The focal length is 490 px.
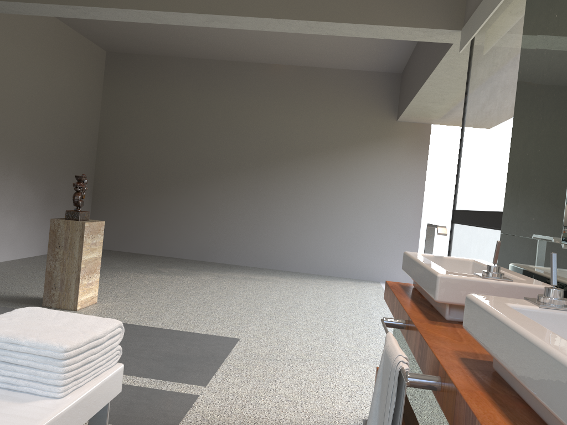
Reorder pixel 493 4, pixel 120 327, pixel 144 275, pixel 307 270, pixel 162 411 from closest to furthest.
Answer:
pixel 120 327, pixel 162 411, pixel 493 4, pixel 144 275, pixel 307 270

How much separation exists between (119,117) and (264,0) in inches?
181

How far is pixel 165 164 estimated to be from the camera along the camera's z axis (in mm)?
7378

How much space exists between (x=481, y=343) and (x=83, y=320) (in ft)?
3.43

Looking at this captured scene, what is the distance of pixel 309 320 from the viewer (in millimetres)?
4323

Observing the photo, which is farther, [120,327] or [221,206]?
[221,206]

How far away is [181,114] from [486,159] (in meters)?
4.52

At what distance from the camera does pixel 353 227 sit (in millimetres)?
7086

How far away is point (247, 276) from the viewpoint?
6.29 m

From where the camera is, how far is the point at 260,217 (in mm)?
7229

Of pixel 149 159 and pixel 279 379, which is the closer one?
pixel 279 379

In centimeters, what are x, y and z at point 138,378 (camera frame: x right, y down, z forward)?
(-78, 91, 263)

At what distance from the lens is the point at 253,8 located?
3525mm

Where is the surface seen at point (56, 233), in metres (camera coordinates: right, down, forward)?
(-1.78, 0.20, 3.85)

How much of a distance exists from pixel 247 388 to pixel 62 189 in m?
5.05

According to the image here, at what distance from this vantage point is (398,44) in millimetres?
5810

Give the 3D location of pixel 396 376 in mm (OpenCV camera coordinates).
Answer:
(262, 390, 1138)

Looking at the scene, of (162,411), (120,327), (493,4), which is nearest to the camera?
(120,327)

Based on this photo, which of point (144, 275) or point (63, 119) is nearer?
point (144, 275)

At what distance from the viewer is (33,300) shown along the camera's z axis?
4.03 metres

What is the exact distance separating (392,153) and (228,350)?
4560mm

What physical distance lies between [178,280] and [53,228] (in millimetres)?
1943

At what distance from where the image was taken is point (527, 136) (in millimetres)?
1911
